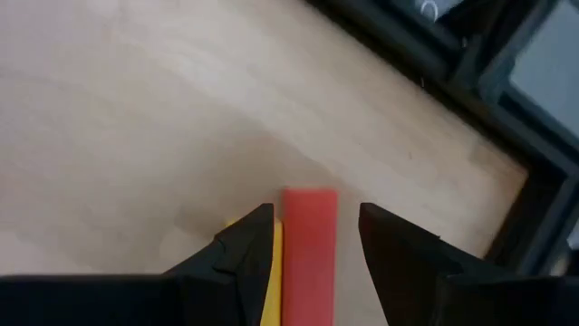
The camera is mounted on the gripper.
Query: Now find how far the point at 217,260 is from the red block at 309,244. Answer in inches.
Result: 3.2 in
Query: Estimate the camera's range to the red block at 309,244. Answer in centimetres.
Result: 13.9 cm
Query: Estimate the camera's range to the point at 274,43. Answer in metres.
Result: 0.136 m
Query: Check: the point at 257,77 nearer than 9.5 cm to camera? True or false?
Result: false
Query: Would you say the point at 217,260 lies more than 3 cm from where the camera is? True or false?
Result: true
